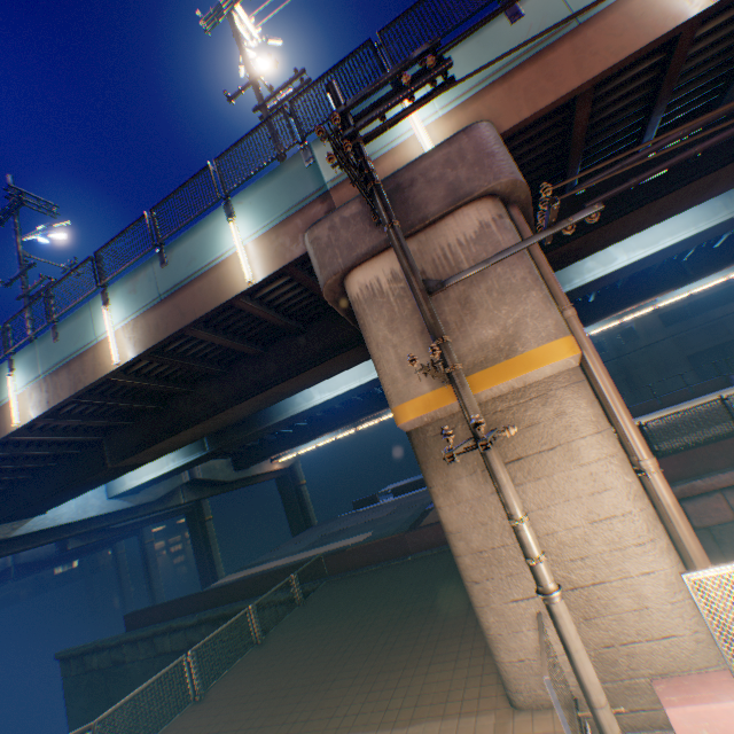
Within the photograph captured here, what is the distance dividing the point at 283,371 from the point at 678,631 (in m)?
11.0

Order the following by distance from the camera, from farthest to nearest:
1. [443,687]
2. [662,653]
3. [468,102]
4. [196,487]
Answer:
[196,487] → [468,102] → [443,687] → [662,653]

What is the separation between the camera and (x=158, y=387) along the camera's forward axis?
1274 centimetres

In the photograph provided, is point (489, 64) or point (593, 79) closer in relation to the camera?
point (489, 64)

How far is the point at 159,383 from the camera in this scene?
12852 millimetres

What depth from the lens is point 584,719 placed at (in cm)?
515

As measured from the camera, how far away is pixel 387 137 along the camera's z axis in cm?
810

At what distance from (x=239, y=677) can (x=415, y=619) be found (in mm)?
5171

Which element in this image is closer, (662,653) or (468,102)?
(662,653)

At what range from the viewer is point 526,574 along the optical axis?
5652mm

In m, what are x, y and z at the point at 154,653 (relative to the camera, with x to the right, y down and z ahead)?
(-11.44, 15.39, 19.73)

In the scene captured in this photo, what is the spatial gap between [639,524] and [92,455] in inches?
752

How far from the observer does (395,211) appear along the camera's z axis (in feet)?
22.9

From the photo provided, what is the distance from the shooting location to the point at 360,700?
23.4 feet

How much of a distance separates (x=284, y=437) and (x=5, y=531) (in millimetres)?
17440

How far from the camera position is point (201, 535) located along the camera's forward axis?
46375 mm

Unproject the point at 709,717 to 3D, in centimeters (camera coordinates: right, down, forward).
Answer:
(338, 346, 362)

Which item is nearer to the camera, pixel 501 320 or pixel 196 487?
pixel 501 320

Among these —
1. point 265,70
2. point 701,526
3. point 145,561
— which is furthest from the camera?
point 145,561

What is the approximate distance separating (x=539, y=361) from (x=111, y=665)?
28.5 metres

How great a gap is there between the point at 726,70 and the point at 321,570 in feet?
67.5

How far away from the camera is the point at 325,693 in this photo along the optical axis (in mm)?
7812

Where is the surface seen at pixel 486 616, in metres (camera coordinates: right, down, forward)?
(1.90, 3.96, 5.83)
